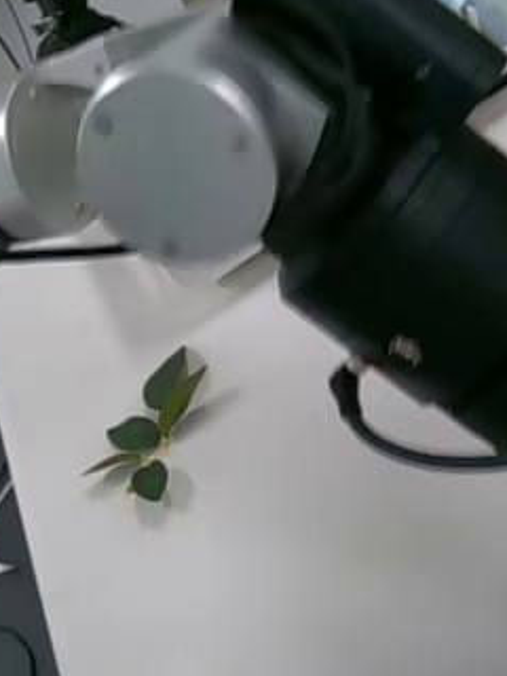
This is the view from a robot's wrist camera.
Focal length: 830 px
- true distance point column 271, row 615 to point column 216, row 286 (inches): 13
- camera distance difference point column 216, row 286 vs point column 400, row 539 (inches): 10
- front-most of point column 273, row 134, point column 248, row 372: point column 273, row 134
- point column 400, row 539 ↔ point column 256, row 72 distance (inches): 12
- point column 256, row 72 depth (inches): 10
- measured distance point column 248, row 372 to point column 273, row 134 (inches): 15
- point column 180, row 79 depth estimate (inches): 10
